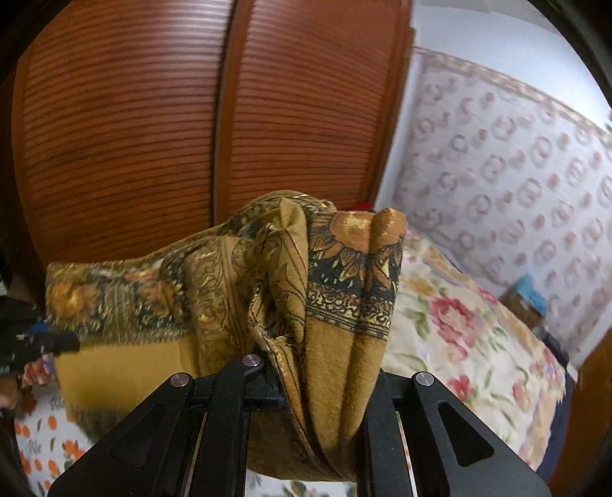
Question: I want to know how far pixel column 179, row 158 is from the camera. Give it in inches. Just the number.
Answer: 22.5

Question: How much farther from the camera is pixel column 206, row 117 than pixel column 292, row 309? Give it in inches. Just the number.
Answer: 18.2

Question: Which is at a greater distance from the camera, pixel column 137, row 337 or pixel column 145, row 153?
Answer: pixel column 145, row 153

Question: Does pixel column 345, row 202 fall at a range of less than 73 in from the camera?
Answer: yep

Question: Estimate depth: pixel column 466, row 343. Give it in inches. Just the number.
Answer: 25.7

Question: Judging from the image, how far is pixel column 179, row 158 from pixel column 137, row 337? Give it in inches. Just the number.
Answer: 22.6

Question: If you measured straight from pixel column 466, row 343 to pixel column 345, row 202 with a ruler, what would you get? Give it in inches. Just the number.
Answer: 31.2

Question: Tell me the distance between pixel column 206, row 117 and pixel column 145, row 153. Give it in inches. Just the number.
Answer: 7.8

